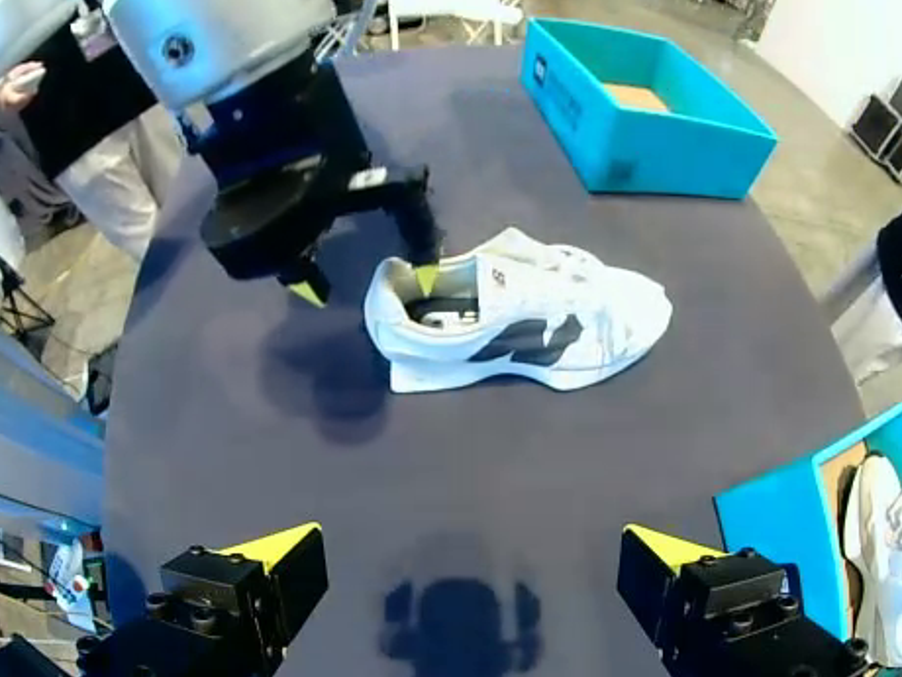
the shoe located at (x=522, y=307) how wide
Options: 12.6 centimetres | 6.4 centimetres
12.6 centimetres
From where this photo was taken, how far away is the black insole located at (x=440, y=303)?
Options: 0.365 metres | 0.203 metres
0.365 metres
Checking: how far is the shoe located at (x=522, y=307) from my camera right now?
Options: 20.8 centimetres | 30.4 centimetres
30.4 centimetres
